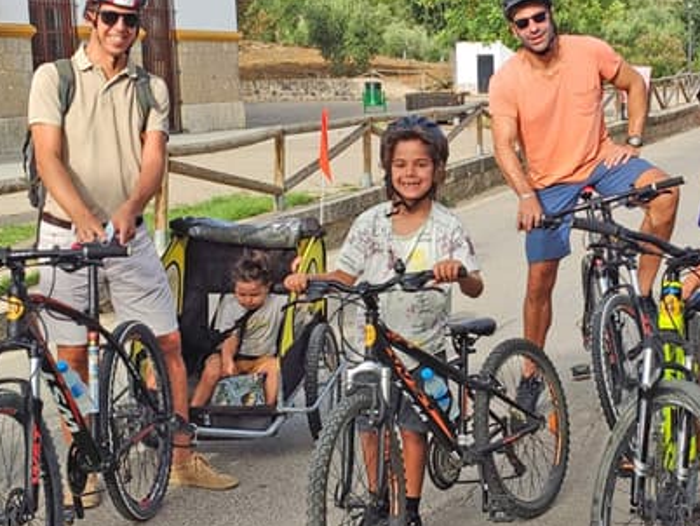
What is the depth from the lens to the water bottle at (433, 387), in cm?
440.2
